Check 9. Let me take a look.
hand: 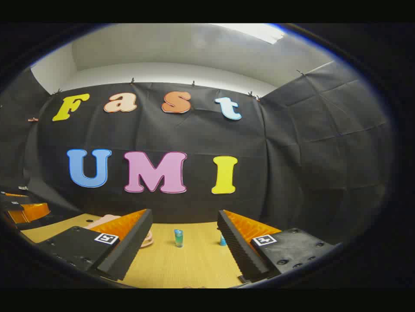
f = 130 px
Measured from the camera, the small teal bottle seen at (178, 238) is 43.7cm away.
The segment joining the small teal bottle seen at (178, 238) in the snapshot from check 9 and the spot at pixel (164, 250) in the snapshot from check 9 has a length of 12.2cm.
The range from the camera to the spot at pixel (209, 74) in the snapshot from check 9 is 104.1cm.
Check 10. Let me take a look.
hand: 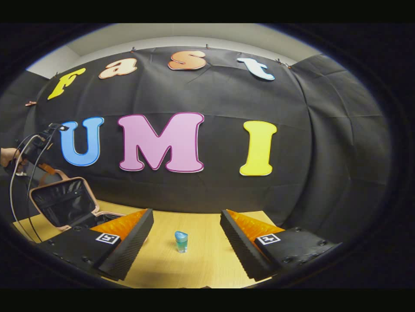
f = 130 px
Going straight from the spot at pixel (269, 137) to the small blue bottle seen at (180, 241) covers 57.2cm.
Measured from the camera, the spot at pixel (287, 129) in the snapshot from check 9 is 81.0cm away.
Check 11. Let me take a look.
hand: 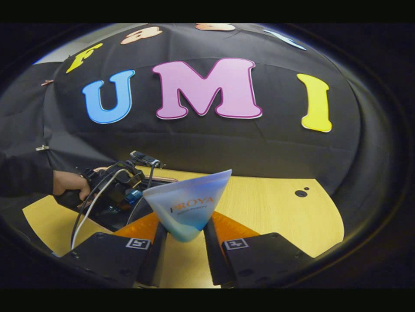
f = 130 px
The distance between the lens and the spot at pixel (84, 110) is 41.1cm.
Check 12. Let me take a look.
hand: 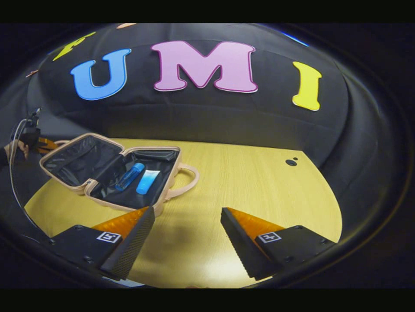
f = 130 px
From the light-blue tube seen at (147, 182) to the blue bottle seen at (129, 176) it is 7.2cm.
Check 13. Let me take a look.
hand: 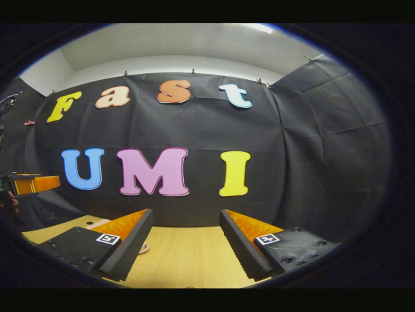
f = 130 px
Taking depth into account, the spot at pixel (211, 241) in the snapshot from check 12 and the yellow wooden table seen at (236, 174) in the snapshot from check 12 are 26.7cm apart.
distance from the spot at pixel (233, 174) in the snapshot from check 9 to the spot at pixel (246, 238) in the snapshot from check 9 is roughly 78.3cm
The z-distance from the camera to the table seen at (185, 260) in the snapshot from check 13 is 37.2cm.
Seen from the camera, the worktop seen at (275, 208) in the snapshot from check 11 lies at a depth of 34.6cm.
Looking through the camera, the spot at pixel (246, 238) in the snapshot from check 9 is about 7.7cm away.
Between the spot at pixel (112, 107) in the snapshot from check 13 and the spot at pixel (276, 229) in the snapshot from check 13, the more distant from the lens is the spot at pixel (112, 107) in the snapshot from check 13.
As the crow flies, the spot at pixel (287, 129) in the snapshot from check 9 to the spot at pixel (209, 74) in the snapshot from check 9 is 90.4cm.
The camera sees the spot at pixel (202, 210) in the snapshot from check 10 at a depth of 58.7cm.
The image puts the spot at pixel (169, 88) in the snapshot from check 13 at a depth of 65.5cm.
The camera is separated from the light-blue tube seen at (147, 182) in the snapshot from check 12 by 37.4cm.
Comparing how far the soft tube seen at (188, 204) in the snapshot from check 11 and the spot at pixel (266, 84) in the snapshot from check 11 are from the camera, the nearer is the soft tube seen at (188, 204) in the snapshot from check 11.
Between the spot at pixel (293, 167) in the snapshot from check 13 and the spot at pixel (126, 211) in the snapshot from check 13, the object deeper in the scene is the spot at pixel (293, 167) in the snapshot from check 13.
